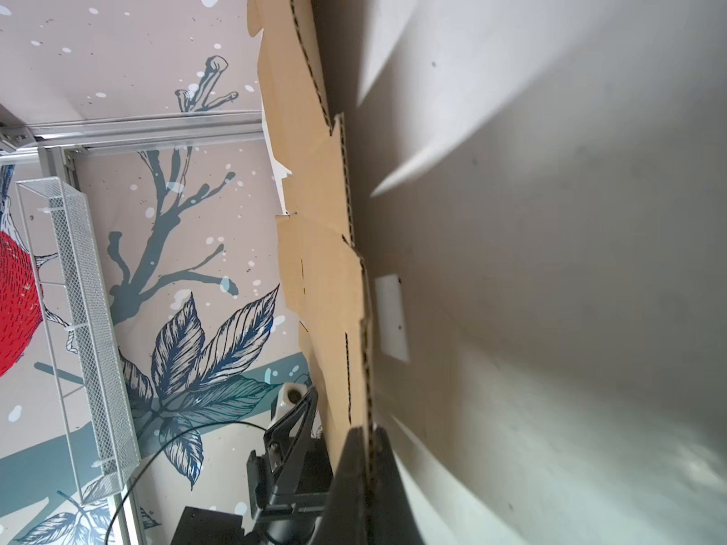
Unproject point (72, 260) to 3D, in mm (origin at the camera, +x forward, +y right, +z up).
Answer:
(505, -477, 19)

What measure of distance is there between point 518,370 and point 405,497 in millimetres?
57

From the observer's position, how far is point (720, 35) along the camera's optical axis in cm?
4.5

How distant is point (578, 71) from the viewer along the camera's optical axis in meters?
0.062

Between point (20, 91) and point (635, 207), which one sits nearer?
point (635, 207)

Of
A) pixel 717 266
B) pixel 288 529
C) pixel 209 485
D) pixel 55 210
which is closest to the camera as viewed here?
pixel 717 266

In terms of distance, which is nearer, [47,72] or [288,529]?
[288,529]

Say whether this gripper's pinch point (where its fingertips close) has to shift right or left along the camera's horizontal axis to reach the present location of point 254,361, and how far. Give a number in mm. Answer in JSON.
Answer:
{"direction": "left", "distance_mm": 223}

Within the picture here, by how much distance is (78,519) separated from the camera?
0.525 metres

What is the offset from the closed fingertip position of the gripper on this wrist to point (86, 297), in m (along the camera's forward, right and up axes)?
(0.378, -0.427, 0.014)

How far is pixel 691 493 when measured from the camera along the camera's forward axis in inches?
2.52

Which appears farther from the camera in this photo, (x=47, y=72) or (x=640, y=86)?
(x=47, y=72)

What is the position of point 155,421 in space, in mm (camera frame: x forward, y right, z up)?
(568, -382, -255)

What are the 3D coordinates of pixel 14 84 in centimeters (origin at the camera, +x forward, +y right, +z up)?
(43.8, -49.9, 25.0)

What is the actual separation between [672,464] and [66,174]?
761mm

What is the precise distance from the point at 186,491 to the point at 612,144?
2.477 ft

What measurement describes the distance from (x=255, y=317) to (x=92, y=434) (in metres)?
0.315

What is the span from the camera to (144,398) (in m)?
0.565

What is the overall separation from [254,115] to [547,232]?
2.230 feet

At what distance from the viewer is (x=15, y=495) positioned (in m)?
0.504

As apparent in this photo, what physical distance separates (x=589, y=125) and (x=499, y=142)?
0.023 m

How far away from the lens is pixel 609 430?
3.06 inches

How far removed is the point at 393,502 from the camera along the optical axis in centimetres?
6.6

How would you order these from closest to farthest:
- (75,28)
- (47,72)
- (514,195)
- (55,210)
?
(514,195)
(75,28)
(47,72)
(55,210)

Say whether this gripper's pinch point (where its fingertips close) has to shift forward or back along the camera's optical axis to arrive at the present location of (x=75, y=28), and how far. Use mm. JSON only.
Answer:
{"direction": "forward", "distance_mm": 292}

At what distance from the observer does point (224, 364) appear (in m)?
0.609

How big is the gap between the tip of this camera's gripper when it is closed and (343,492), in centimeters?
2.8
